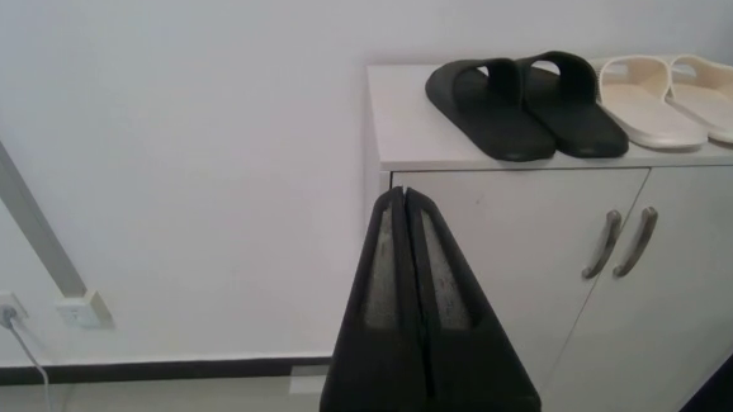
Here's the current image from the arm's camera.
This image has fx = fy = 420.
[request] how far away is the spot at column 216, row 157 from the white cabinet at column 499, row 278
[A] 38.9 centimeters
[B] 23.9 centimeters
[reply] [A]
[request] how far away is the spot at column 23, row 269 from the spot at column 218, row 283
[A] 17.0 centimeters
[B] 29.6 centimeters
[reply] [B]
[request] how far away is the spot at column 321, row 275 from the spot at column 548, row 294
[A] 21.3 centimeters
[B] 37.9 centimeters
[reply] [B]
